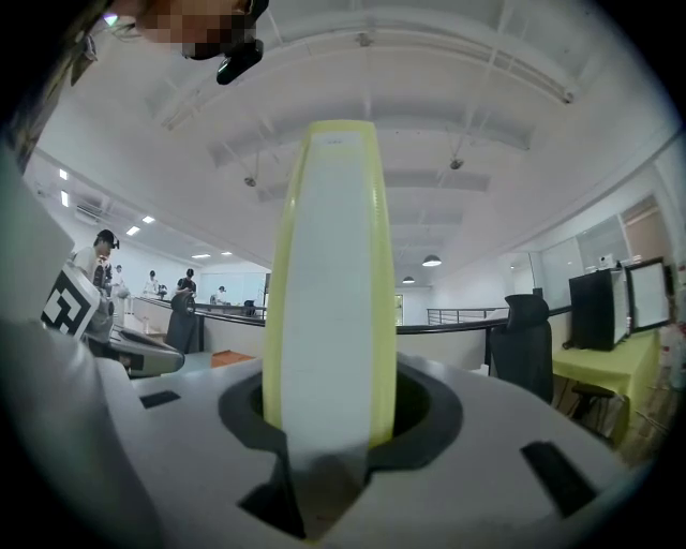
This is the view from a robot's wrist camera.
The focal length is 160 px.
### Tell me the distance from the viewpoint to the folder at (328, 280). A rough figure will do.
~7 centimetres

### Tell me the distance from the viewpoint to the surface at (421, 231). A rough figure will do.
~446 centimetres

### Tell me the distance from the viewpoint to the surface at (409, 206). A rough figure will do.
~368 centimetres

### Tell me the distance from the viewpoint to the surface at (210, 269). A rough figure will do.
~579 centimetres

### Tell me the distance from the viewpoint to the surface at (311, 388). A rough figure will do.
~6 centimetres

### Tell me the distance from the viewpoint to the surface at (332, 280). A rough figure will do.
~7 centimetres

